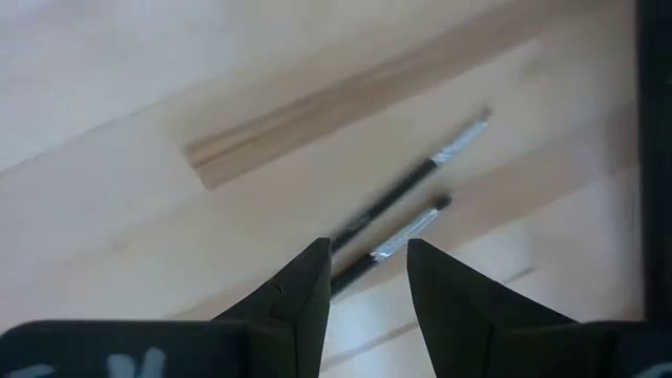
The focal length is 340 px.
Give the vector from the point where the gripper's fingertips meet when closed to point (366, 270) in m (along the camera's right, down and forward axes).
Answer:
(0.006, 0.024, 0.074)

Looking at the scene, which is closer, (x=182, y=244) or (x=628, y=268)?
(x=182, y=244)

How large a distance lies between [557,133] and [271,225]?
0.495 feet

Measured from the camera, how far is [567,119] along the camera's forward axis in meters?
0.17

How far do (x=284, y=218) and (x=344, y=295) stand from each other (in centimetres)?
5.9

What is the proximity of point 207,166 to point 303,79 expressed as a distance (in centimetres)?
5.6

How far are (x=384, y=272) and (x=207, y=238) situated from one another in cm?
9.4

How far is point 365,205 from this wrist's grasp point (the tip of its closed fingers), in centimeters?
6.1

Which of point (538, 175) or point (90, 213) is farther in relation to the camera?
point (538, 175)

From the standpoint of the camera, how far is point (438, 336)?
8.2cm

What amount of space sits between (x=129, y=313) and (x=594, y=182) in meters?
0.26

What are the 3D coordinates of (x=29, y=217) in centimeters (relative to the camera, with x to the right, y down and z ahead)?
(-13.1, 1.1, 14.5)

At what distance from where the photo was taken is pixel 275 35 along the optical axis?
0.13 metres

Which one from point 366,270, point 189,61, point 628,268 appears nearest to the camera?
point 189,61

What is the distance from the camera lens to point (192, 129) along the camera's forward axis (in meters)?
0.14

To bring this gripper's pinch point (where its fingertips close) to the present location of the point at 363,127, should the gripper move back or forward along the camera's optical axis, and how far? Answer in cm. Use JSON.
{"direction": "forward", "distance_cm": 4.5}

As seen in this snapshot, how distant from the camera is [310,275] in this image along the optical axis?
0.08 m

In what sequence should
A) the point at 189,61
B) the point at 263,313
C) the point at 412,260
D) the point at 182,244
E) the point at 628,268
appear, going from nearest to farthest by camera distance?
the point at 263,313, the point at 412,260, the point at 189,61, the point at 182,244, the point at 628,268

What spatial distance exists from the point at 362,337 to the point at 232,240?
0.10 meters

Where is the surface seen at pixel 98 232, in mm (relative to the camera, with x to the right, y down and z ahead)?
(-107, 19, 152)

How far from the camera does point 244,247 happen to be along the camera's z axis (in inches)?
6.57

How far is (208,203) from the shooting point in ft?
0.51

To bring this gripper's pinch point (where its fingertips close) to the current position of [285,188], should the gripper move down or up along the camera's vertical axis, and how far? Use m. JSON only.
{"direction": "up", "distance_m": 0.020}

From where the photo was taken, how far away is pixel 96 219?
0.491 ft

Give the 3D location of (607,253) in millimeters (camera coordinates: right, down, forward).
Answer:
(170, 39, 212)

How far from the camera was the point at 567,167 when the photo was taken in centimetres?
18.1
